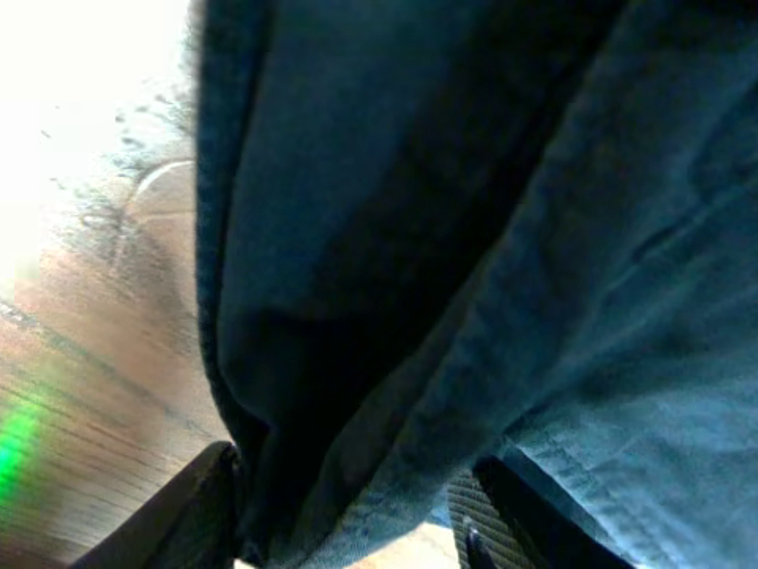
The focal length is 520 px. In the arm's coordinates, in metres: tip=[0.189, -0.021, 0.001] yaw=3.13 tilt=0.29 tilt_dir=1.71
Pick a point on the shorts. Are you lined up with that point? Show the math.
Shorts: pixel (550, 237)
Going straight down, the gripper lands at: (340, 443)
Error right in the image ≈ 0.032 m
Error up in the image ≈ 0.042 m
Image right, in the arm's axes = (cos(yaw), sin(yaw)) = (cos(3.13), sin(3.13)) = (-1.000, 0.012)
Image up, in the arm's axes = (-sin(yaw), cos(yaw)) = (-0.012, -1.000)
Move = error right · image right + error up · image up = 0.032 · (-1.000, 0.012) + 0.042 · (-0.012, -1.000) = (-0.033, -0.042) m
New position = tip + move = (0.189, -0.021) + (-0.033, -0.042) = (0.156, -0.063) m
Length of the move = √((-0.033)² + (-0.042)²) = 0.053 m
Lined up (within 0.02 m)? 0.053 ≥ 0.02, so no
